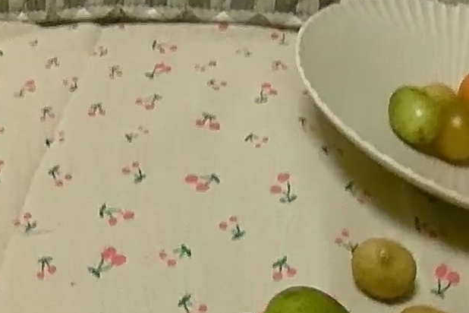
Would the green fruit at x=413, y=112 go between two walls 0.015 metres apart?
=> no
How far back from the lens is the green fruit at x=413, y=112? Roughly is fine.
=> 0.28 metres
